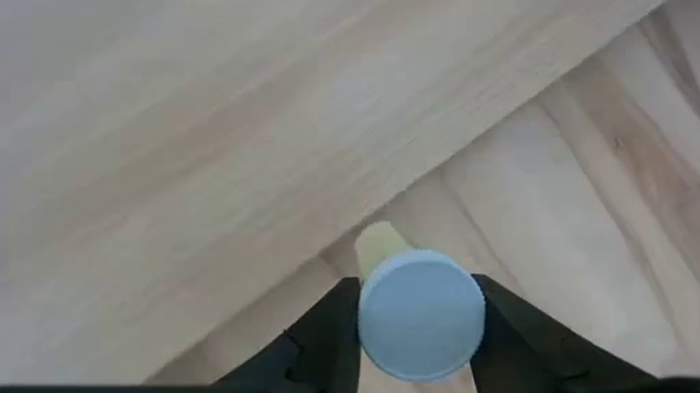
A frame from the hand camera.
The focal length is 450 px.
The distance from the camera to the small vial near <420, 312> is 4 in.
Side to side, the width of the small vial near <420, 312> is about 1 in.
